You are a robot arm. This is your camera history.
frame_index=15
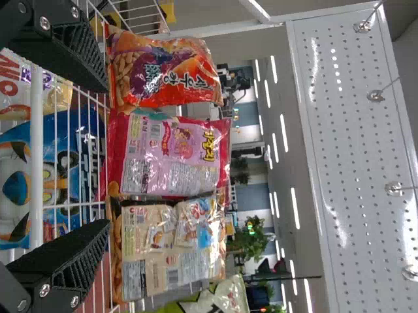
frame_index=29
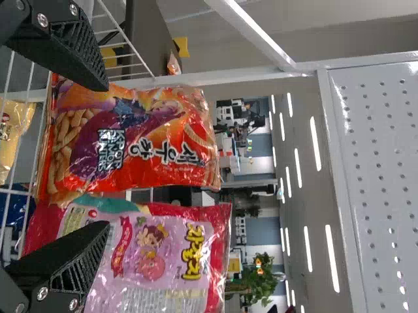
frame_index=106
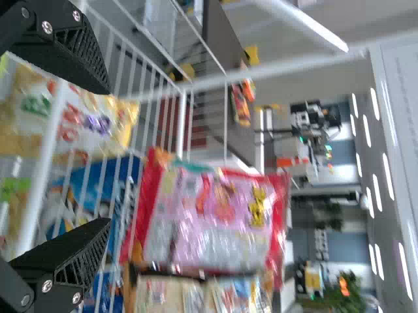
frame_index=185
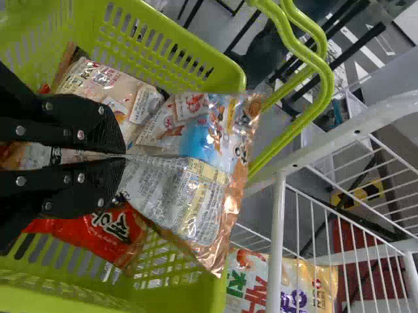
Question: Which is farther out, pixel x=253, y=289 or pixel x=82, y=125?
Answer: pixel x=253, y=289

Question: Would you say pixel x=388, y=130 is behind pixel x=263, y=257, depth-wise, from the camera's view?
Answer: Yes.

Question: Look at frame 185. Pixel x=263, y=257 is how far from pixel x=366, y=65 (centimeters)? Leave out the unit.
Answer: 442.3

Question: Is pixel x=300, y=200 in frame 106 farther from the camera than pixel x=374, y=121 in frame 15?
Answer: Yes.

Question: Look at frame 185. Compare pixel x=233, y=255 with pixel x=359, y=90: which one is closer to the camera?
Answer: pixel x=233, y=255

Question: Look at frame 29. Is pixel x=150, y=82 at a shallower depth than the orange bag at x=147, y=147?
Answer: No.

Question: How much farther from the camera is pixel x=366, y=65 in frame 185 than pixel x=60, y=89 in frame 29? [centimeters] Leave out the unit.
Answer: 360.9

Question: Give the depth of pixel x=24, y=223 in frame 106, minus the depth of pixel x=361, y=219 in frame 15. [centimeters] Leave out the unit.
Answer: -18.9

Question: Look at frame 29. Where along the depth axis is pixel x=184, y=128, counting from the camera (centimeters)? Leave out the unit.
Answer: 32.9

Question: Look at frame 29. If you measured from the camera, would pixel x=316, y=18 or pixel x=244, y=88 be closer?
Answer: pixel x=316, y=18

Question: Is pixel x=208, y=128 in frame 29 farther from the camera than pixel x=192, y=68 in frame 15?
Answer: No.

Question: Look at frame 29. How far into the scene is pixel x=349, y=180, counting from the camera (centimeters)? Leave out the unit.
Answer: 31.9

